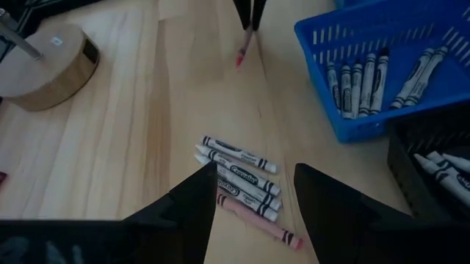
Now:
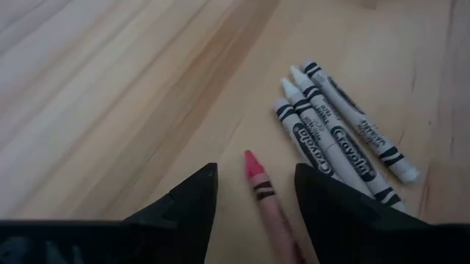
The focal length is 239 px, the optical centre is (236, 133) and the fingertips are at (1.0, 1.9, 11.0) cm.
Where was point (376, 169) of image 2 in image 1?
[257, 177]
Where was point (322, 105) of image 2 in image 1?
[219, 158]
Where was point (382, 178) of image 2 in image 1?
[261, 179]
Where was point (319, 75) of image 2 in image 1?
[210, 143]
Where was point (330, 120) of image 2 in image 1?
[227, 164]
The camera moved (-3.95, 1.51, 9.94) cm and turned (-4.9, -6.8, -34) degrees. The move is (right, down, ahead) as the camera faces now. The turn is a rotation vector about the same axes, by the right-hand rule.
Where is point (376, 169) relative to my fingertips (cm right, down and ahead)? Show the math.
Same point in image 1: (257, 177)
Lens distortion: small
With the camera's turn undone = (257, 177) rotated by (4.9, 6.8, 34) degrees = (261, 170)
Parallax in x = 261 - 376 = -115 px
Pixels from centre = 261 - 236 = 25 px
Depth = (focal length · move right - pixels from centre · move ahead) / parallax = (239 · (-3.95) - 25 · 9.94) / (-115) = (-944.05 - 248.5) / (-115) = -1192.55 / (-115) = 10.4 cm
Right of the camera = (x - centre x) · depth / focal length = (376 - 236) · 10.4 / 239 = 6.1 cm
Down from the camera = (y - centre y) · depth / focal length = (169 - 133) · 10.4 / 239 = 1.6 cm
Offset = (right, down, depth) - fingertips = (6.1, 1.6, 10.4) - (1.0, 1.9, 11.0) = (5.1, -0.3, -0.6) cm
Would closing now pinch that exact spot? no
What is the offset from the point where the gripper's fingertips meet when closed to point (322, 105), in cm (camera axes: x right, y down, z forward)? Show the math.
Same point in image 1: (219, 158)
Lens distortion: small
With the camera's turn undone = (219, 158) rotated by (4.9, 6.8, 34) degrees = (241, 133)
Parallax in x = 241 - 322 = -81 px
Pixels from centre = 241 - 236 = 5 px
Depth = (focal length · move right - pixels from centre · move ahead) / parallax = (239 · (-3.95) - 5 · 9.94) / (-81) = (-944.05 - 49.7) / (-81) = -993.75 / (-81) = 12.3 cm
Right of the camera = (x - centre x) · depth / focal length = (322 - 236) · 12.3 / 239 = 4.4 cm
Down from the camera = (y - centre y) · depth / focal length = (105 - 133) · 12.3 / 239 = -1.4 cm
Offset = (right, down, depth) - fingertips = (4.4, -1.4, 12.3) - (1.0, 1.9, 11.0) = (3.4, -3.3, 1.3) cm
Would closing now pinch that exact spot? no
